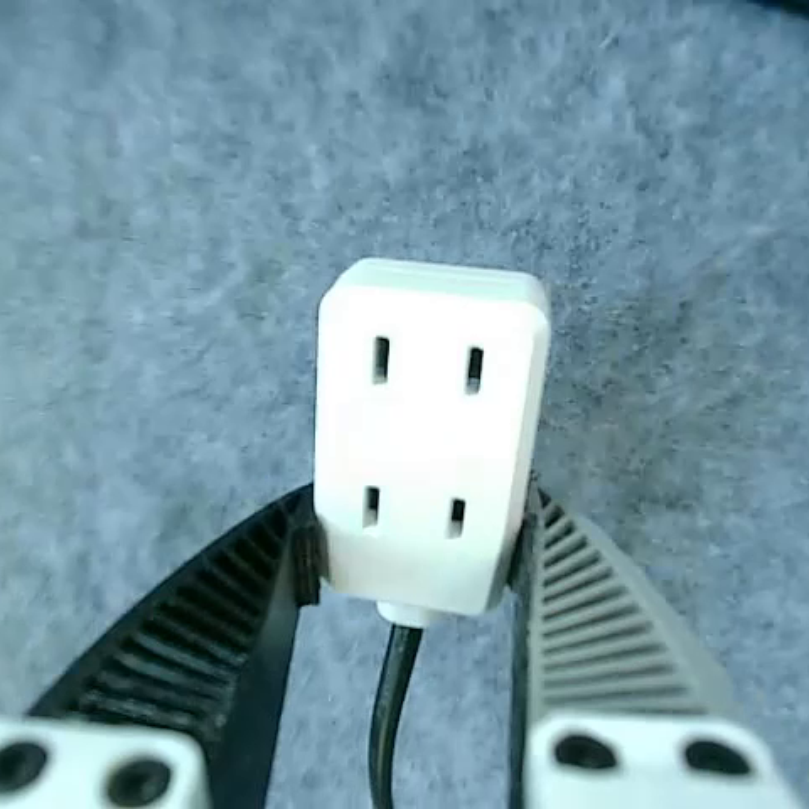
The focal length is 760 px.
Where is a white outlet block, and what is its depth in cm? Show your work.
Pixel: (433, 349)
Opposite edges: (316, 430), (531, 450)
Span in the image = sqrt((531 - 316)**2 + (450 - 430)**2) = 216 px
Physical span ~ 3.2 cm
Distance from the camera = focal length * physical span / span in the image = 760 * 3.2 / 216 = 11.3 cm
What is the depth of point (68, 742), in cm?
7.6
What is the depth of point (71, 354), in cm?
17.5
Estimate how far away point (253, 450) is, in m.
0.17
